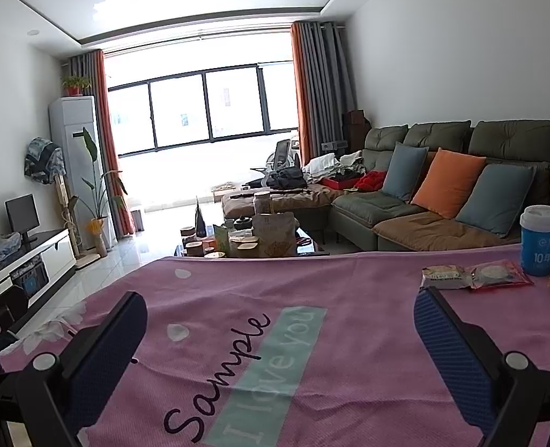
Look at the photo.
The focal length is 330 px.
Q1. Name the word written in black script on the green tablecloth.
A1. The black script reads "Sample", but the cloth is mostly pinkish-purple, not green.

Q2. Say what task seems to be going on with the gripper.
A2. possibly handling items on a table

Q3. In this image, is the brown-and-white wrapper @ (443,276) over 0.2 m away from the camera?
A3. Yes.

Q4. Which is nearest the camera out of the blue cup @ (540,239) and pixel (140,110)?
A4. blue cup @ (540,239)

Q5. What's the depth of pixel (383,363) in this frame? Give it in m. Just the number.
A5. 0.23

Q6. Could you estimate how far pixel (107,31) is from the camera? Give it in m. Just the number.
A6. 2.77

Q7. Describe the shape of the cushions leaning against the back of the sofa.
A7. roughly square

